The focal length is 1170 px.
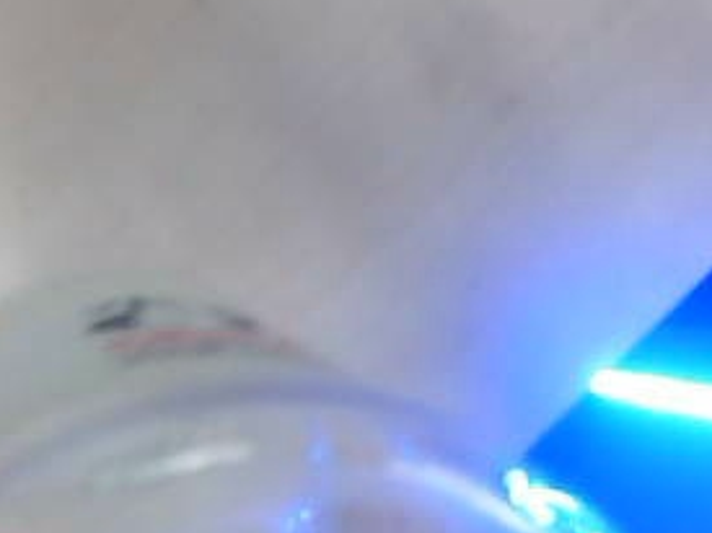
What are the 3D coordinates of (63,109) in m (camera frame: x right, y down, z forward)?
(-0.064, -0.034, 0.257)

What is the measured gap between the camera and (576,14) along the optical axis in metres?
0.293

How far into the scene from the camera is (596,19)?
295 mm

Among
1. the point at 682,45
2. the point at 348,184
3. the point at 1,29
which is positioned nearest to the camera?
the point at 1,29

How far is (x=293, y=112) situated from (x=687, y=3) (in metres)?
0.105

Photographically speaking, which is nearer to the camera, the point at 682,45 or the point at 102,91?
the point at 102,91

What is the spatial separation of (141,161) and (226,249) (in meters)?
0.028

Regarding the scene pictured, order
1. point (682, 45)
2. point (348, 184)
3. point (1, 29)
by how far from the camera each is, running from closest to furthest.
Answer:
1. point (1, 29)
2. point (348, 184)
3. point (682, 45)

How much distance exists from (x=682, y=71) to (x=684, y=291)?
0.184 ft

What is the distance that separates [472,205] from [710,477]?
334 mm

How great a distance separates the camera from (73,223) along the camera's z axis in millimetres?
260

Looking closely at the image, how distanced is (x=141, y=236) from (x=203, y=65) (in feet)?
0.135

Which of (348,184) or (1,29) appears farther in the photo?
(348,184)

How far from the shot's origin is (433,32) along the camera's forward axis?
282 mm

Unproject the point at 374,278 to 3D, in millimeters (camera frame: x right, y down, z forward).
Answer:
(4, 3, 283)

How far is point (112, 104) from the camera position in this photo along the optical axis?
0.855ft

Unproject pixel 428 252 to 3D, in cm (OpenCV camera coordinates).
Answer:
(1.8, -0.3, 28.7)

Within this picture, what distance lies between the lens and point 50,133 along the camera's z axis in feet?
0.843

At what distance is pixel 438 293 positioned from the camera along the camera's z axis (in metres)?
0.289

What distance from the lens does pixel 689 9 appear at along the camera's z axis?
302mm

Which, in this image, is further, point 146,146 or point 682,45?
point 682,45

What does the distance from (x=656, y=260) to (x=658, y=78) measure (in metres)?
0.046

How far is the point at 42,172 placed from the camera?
0.257 m
